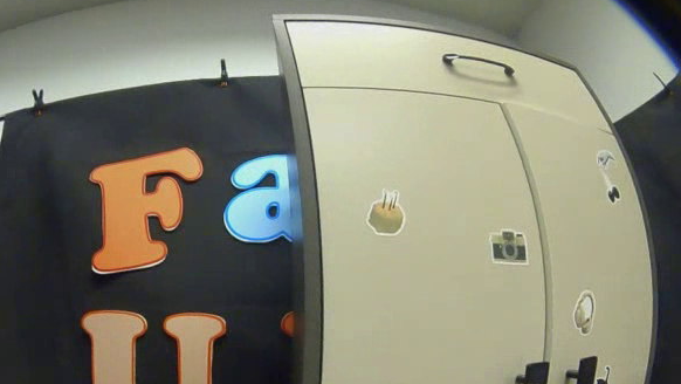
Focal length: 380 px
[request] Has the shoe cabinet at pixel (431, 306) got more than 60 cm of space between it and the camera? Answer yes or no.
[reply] no
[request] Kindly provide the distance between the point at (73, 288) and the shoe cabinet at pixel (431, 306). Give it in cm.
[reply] 74.2 cm
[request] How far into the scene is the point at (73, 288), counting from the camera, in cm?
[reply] 64.4 cm
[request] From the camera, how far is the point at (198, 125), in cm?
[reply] 93.1 cm
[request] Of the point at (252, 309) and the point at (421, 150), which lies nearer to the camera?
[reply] the point at (421, 150)
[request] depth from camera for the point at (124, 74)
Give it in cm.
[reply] 101.9 cm
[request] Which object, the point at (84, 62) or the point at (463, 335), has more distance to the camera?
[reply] the point at (84, 62)
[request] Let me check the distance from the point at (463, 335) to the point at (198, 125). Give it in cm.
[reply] 83.0 cm
